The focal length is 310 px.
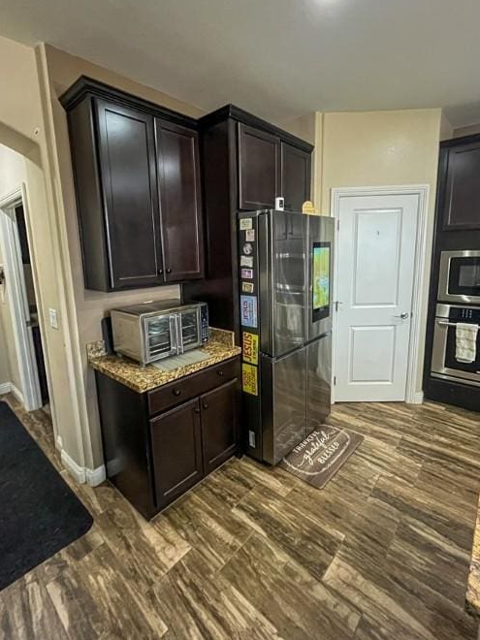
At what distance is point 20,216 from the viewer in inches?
115

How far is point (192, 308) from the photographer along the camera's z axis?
215 centimetres

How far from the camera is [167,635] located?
4.66 feet

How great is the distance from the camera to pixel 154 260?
2.00 m

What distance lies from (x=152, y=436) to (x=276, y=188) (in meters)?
2.01

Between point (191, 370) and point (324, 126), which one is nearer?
point (191, 370)

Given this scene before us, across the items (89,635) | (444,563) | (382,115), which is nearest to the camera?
(89,635)

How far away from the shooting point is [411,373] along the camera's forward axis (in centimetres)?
320

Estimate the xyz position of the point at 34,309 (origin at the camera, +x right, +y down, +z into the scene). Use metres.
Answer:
(-2.16, -0.12, 3.17)

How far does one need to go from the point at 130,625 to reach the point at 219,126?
2.78m

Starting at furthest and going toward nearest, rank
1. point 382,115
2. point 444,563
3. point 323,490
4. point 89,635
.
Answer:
point 382,115, point 323,490, point 444,563, point 89,635

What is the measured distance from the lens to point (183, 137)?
2.05m

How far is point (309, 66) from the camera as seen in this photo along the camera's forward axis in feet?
6.46

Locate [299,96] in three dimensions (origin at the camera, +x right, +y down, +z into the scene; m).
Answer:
(0.47, -1.81, 2.39)

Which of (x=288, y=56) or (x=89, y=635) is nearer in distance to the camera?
(x=89, y=635)

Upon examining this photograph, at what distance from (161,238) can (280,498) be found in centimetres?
191

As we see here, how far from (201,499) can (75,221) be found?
1.99 meters

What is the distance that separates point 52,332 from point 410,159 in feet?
10.9

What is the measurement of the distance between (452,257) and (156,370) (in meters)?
2.82

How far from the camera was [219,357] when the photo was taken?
2128mm

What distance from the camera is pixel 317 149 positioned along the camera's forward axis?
109 inches

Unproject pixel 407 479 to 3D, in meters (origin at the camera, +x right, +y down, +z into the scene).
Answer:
(1.19, 1.12, 2.30)

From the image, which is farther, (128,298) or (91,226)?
(128,298)
